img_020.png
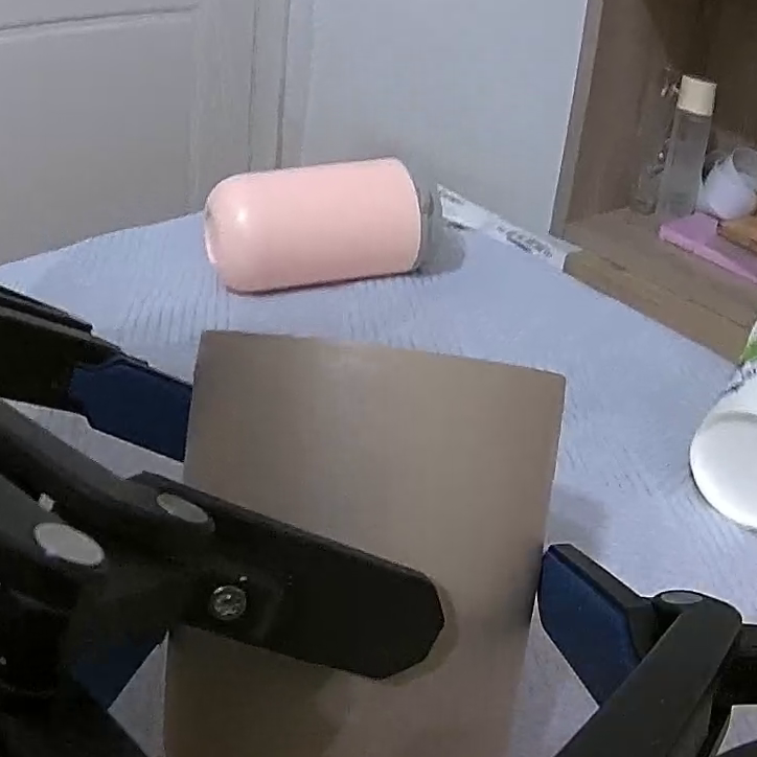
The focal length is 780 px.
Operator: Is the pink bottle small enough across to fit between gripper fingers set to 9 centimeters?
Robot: Yes
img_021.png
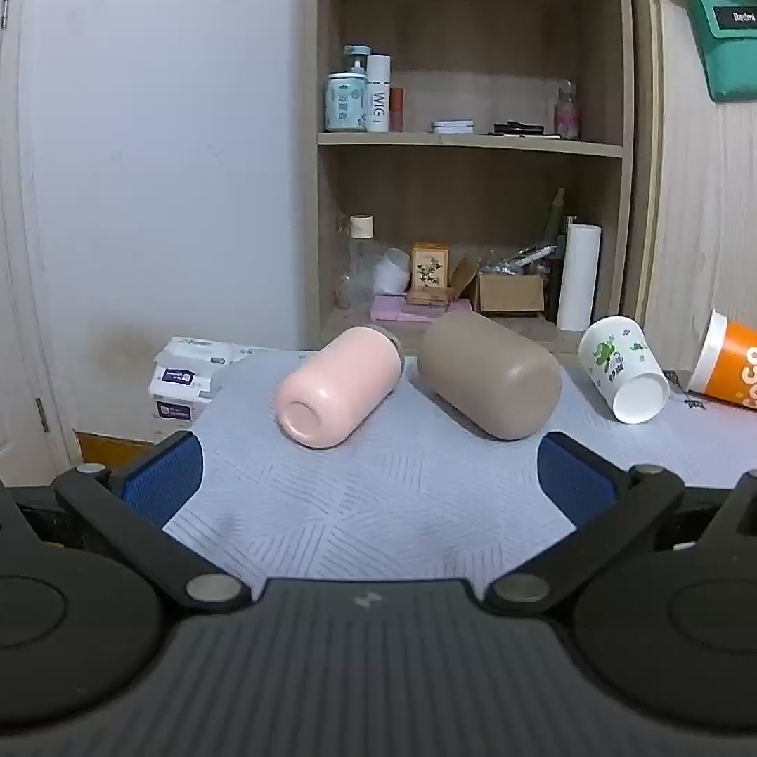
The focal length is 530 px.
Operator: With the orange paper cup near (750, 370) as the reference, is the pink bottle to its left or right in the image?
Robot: Left
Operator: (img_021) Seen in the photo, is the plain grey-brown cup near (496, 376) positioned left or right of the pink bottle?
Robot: Right
